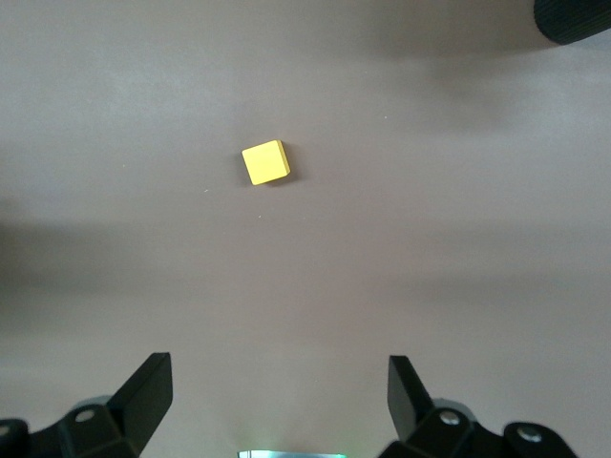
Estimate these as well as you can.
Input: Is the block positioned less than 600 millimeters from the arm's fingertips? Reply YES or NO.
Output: YES.
